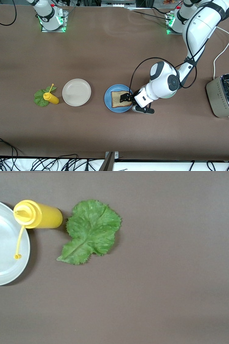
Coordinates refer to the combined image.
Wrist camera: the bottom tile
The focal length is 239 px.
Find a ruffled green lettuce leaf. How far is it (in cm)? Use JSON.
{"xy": [90, 231], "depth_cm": 53.0}
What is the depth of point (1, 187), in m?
0.526
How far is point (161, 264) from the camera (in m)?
0.555
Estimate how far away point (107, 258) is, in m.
0.557
